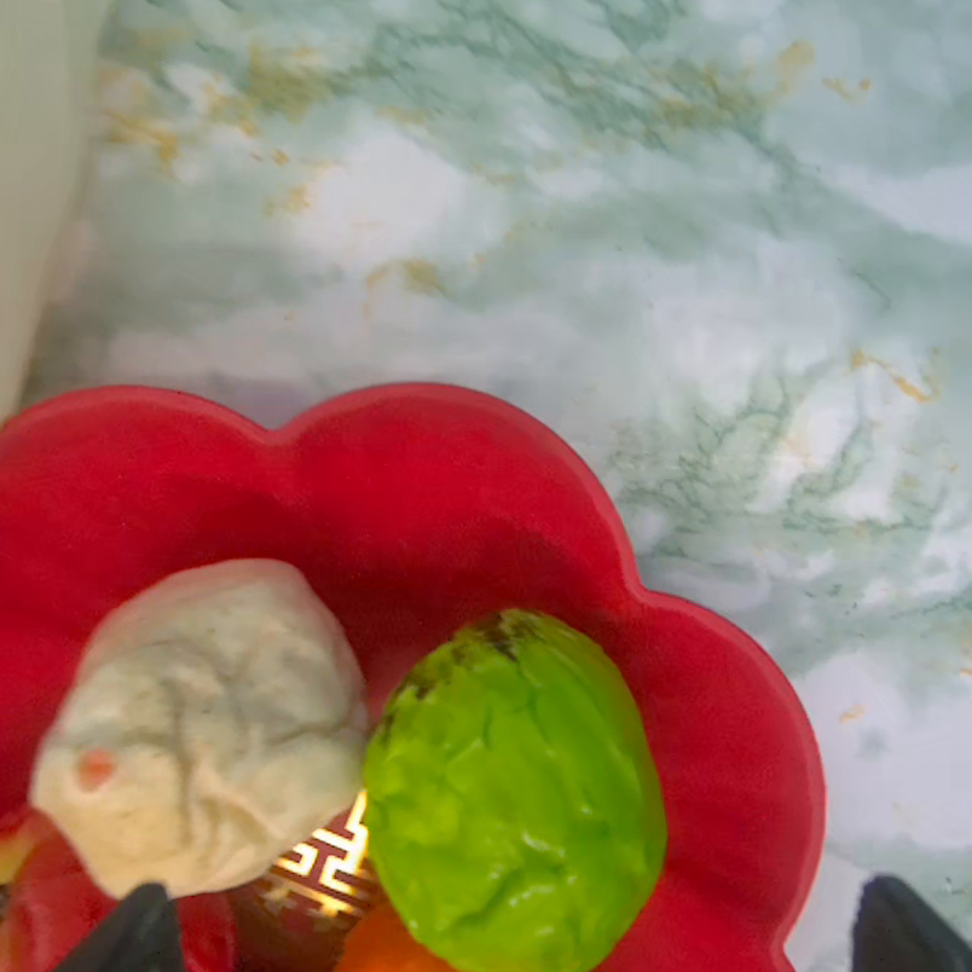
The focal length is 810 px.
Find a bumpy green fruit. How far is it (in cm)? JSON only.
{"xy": [515, 802], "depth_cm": 15.6}
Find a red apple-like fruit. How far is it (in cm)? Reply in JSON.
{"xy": [7, 908], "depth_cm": 16.8}
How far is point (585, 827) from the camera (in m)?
0.156
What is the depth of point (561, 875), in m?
0.155
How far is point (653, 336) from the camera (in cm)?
22.5
